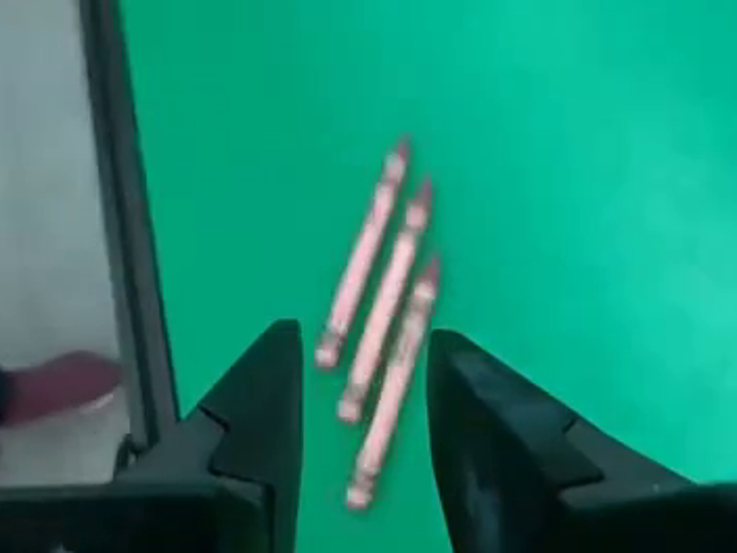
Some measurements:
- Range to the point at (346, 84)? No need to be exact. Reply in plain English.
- Around 28 centimeters.
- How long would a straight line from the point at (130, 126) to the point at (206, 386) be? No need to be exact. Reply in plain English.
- roughly 12 centimeters
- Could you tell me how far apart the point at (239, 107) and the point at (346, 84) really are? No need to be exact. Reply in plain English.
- Roughly 5 centimeters in a straight line.
